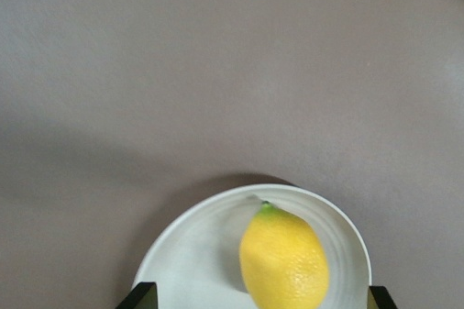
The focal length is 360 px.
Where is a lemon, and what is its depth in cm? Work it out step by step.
Pixel: (283, 262)
Edge pixels: (240, 245), (328, 289)
Apparent span = √((328 − 240)² + (289 − 245)²) = 98 px
True span ≈ 7.1 cm
Distance = focal length × true span ÷ apparent span = 360 × 7.1 ÷ 98 = 26.1 cm
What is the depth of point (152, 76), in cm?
25.6
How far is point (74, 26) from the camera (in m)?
0.236
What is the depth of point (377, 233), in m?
0.336
